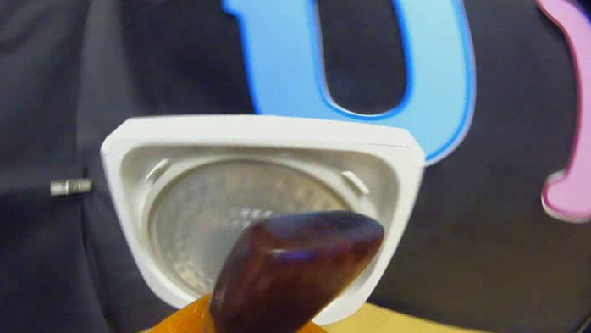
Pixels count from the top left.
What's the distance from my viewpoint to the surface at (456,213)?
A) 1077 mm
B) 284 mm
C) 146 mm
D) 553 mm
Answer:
B) 284 mm
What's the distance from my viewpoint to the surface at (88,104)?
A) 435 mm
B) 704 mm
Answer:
A) 435 mm
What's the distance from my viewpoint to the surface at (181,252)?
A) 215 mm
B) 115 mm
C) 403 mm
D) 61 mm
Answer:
A) 215 mm
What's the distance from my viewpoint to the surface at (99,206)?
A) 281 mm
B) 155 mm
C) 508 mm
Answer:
C) 508 mm
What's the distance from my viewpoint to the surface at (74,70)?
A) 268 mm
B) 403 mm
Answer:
B) 403 mm
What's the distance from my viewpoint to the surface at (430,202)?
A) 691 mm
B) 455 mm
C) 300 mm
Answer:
C) 300 mm
